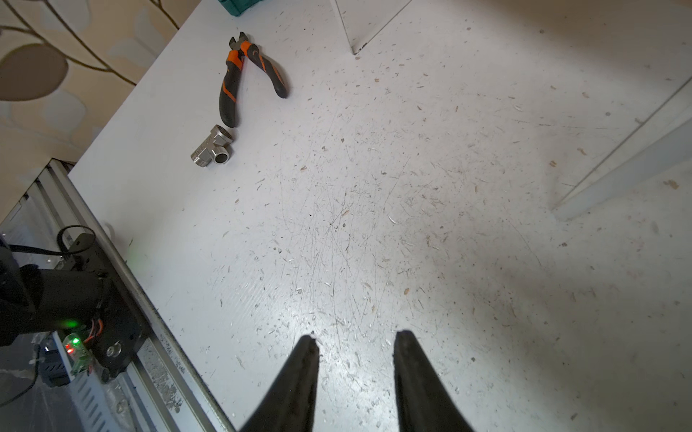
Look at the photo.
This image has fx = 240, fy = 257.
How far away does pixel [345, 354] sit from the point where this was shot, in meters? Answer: Around 0.217 m.
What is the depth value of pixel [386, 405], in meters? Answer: I'd say 0.198 m.
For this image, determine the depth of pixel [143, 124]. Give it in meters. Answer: It's roughly 0.387 m from the lens.
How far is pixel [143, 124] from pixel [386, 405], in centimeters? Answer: Close to 49.5 cm.
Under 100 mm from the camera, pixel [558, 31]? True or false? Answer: false
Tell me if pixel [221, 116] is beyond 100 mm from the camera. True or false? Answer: true
